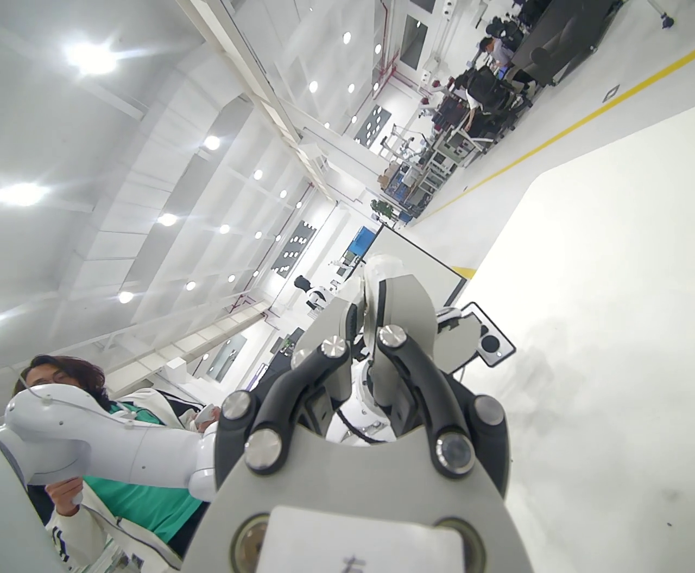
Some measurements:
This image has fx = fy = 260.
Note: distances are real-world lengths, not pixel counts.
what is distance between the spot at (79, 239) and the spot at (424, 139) 6553 mm.
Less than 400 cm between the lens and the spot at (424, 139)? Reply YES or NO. NO.
